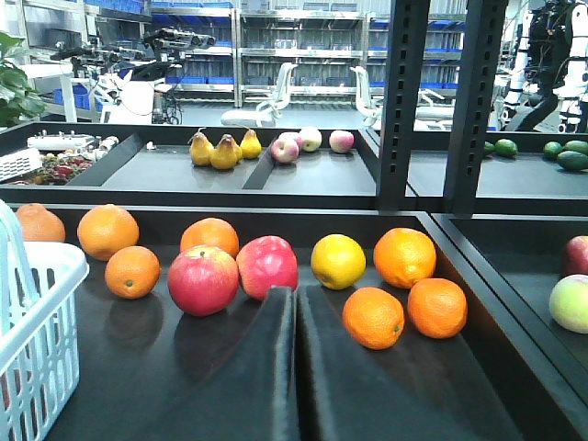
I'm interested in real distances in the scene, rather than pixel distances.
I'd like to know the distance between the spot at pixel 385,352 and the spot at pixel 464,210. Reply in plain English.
The distance of the spot at pixel 385,352 from the spot at pixel 464,210 is about 376 mm.
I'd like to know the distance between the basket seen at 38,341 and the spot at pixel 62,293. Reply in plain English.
The distance of the basket seen at 38,341 from the spot at pixel 62,293 is about 43 mm.
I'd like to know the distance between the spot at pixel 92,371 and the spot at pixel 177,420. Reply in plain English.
The distance of the spot at pixel 92,371 from the spot at pixel 177,420 is about 531 mm.
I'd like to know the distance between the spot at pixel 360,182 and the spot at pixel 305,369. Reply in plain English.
The distance of the spot at pixel 360,182 from the spot at pixel 305,369 is about 1138 mm.
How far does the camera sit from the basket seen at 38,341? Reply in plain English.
The estimated depth of the basket seen at 38,341 from the camera is 390 mm.
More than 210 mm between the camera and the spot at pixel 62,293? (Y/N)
Y
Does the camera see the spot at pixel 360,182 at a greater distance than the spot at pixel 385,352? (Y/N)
Y
